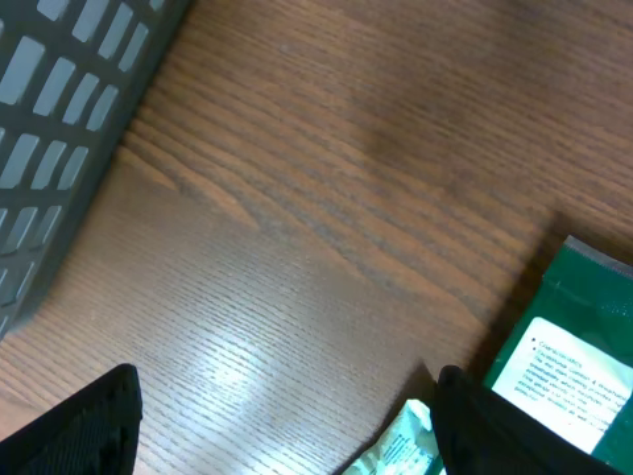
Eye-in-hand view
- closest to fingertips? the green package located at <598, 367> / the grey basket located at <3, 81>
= grey basket
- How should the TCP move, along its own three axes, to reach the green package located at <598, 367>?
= right by 15.5 cm, then down by 7.6 cm, then forward by 8.8 cm
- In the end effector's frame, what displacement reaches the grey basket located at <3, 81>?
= left by 10.2 cm, then up by 5.5 cm, then forward by 9.4 cm
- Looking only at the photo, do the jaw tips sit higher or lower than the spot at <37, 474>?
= higher
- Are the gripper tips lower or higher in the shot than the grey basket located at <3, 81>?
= lower
